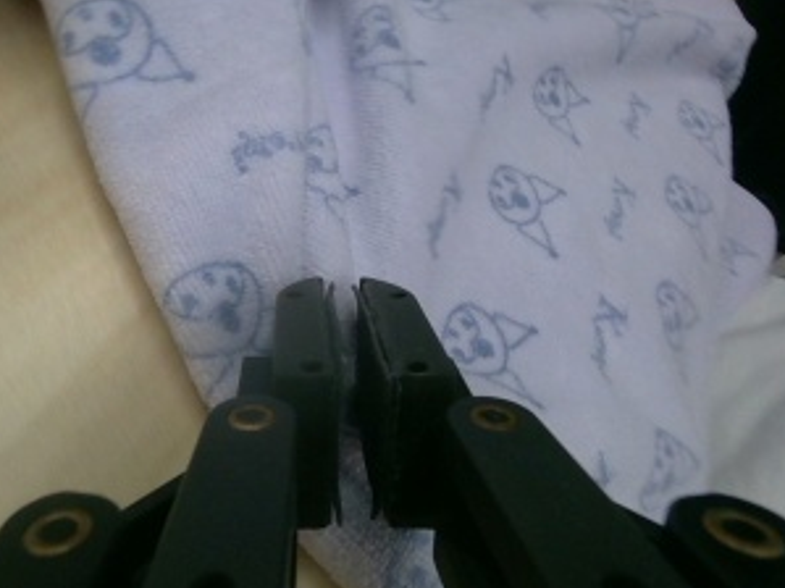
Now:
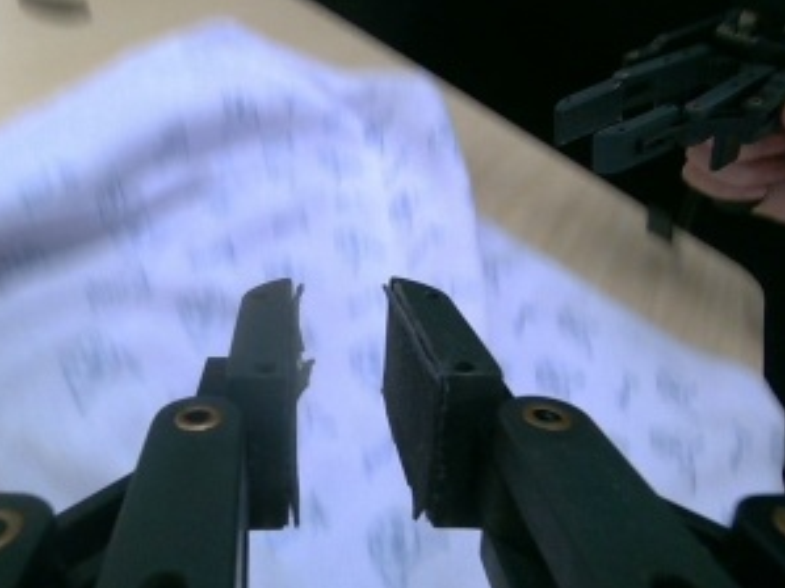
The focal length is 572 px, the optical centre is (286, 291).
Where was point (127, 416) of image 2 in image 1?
out of view
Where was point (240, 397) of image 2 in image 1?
on the gripper
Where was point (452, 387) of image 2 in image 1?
on the gripper
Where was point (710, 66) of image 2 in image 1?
out of view
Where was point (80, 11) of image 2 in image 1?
out of view
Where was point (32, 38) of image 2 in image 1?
out of view
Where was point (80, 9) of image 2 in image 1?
out of view
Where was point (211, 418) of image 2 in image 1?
on the gripper
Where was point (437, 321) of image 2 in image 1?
on the gripper
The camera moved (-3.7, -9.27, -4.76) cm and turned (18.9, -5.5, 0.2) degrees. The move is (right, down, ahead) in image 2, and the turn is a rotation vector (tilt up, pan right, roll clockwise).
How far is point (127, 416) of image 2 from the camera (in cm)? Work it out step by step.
Match in image 1: out of view, so can't triangulate
Depth by eye ≈ 20.4 cm
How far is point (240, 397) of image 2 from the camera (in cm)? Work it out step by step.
Match in image 1: it moves with the camera, so can't triangulate
Depth by eye ≈ 7.5 cm
